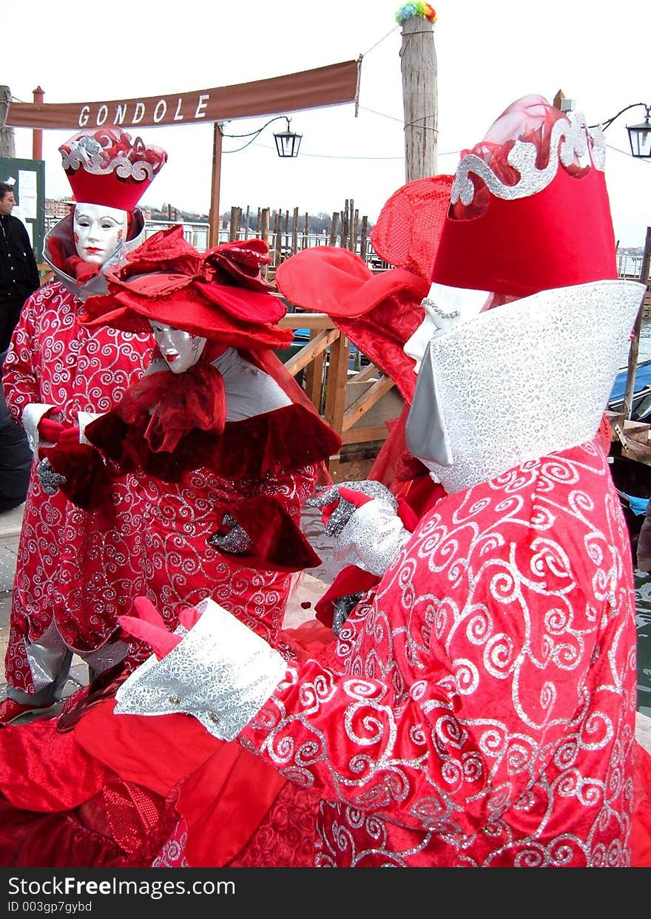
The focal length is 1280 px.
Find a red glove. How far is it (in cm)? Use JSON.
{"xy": [155, 626], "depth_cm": 225.7}
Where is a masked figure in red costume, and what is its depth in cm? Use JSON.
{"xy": [205, 433], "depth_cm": 319.7}
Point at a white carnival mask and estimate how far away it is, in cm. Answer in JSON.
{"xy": [98, 231], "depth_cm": 380.6}
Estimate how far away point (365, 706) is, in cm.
217.2
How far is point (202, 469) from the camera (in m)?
3.233
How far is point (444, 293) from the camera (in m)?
2.298
